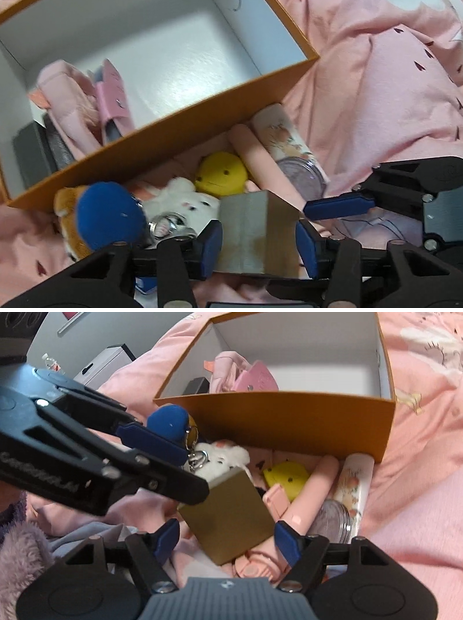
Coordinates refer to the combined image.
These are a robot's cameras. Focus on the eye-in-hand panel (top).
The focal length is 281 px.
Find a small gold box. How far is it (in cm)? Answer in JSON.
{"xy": [258, 234], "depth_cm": 18.5}
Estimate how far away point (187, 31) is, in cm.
34.3
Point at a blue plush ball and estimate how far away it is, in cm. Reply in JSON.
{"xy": [110, 214], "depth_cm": 15.4}
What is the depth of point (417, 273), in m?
0.081
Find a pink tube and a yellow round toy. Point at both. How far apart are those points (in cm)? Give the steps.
Pink tube: at (260, 159), depth ≈ 29.9 cm
Yellow round toy: at (223, 172), depth ≈ 30.0 cm
Offset in the image plane ≈ 4.2 cm
Depth offset = 30.0 - 29.9 = 0.1 cm
Distance = √(offset in the image plane² + depth offset²) = √(4.2² + 0.1²) = 4.2 cm
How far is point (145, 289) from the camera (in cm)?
17.2
